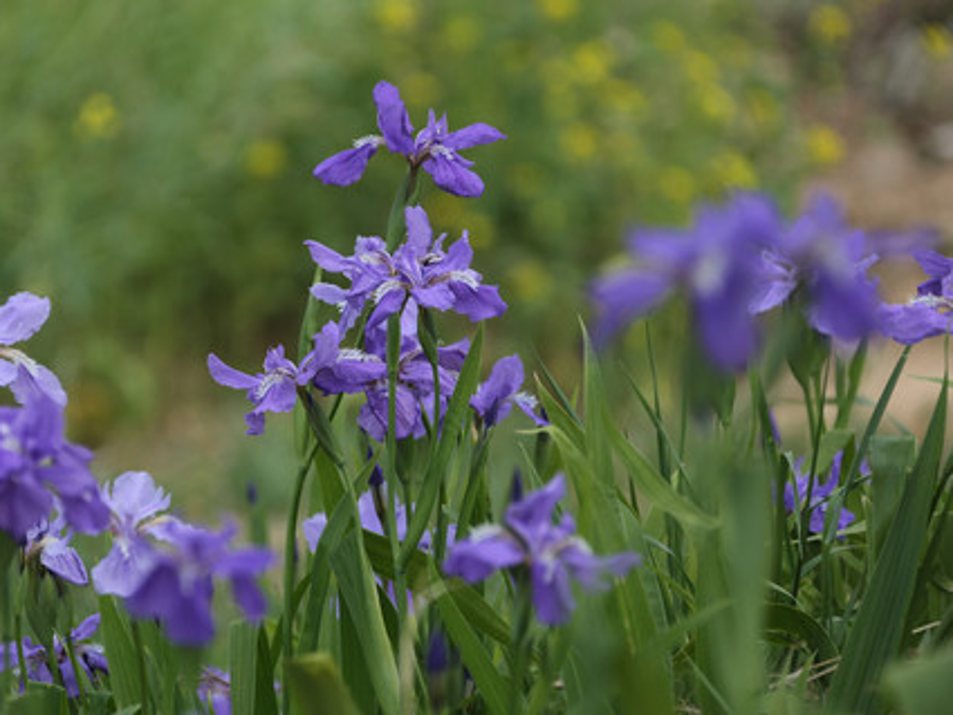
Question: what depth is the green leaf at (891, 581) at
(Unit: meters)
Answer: 1.075 meters

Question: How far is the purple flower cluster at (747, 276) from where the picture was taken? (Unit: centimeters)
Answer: 78.0 centimeters

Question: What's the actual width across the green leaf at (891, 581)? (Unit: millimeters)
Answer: 24 millimeters

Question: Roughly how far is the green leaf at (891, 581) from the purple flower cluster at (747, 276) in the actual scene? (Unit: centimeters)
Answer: 35.5 centimeters

